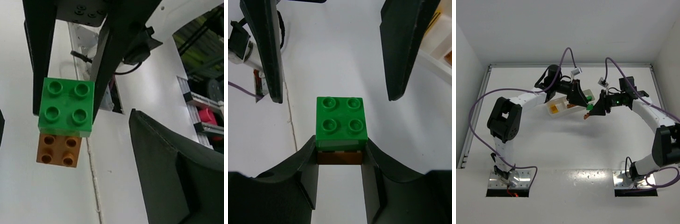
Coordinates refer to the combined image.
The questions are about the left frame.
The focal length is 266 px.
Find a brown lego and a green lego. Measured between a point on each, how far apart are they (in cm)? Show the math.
Brown lego: at (60, 149), depth ~ 17.2 cm
Green lego: at (66, 105), depth ~ 15.7 cm
Offset across the image ~ 3.1 cm
Depth offset = 17.2 - 15.7 = 1.5 cm
Total distance = sqrt(offset across the image**2 + depth offset**2) = sqrt(3.1**2 + 1.5**2) = 3.4 cm
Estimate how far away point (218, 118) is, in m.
1.028
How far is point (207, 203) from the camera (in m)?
0.063
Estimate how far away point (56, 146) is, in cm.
17.1
